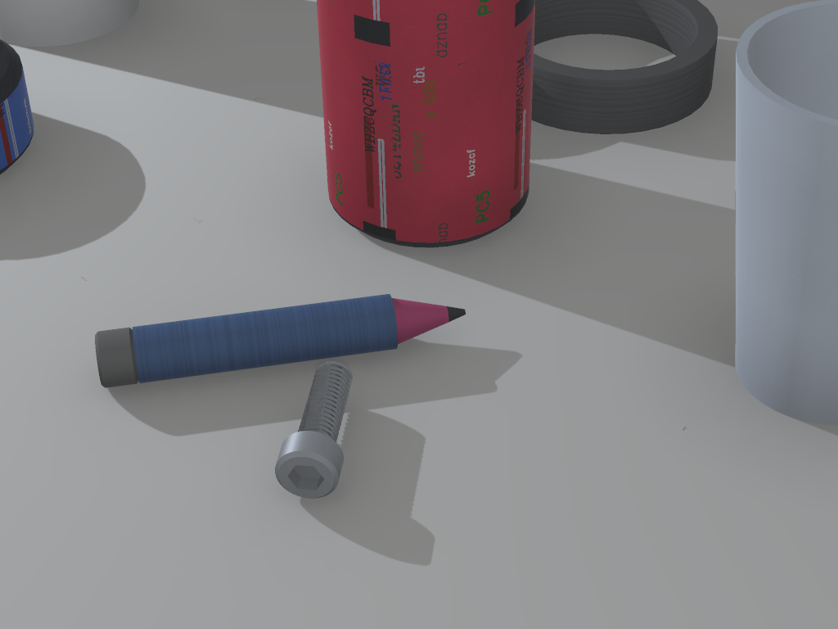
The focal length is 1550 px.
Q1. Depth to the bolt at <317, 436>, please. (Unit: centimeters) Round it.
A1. approximately 44 centimeters

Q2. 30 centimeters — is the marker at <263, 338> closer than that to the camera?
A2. nope

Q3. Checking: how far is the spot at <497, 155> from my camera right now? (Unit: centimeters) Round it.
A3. approximately 53 centimeters

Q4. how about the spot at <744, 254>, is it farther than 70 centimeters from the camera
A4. nope

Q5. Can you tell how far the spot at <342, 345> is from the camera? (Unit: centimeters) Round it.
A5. approximately 49 centimeters

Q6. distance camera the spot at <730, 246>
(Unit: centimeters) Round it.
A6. approximately 55 centimeters

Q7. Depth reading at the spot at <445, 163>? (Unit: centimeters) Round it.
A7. approximately 52 centimeters

